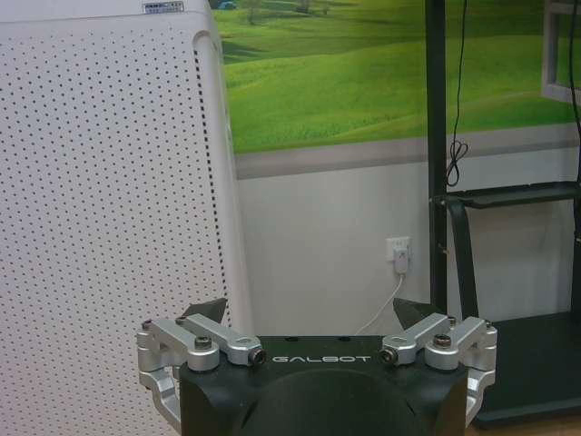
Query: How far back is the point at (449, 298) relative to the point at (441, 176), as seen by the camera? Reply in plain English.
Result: Approximately 0.8 feet.
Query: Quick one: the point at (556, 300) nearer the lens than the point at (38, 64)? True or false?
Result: False.
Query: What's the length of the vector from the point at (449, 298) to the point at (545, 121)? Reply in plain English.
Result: They're about 2.3 feet apart.
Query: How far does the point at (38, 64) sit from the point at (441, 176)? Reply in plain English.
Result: It's about 3.4 feet.
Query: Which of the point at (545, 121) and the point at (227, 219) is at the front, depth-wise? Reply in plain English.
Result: I'd say the point at (227, 219).
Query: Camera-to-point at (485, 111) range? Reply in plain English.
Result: Approximately 4.0 feet.
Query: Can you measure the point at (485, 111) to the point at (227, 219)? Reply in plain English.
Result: Approximately 3.3 feet.
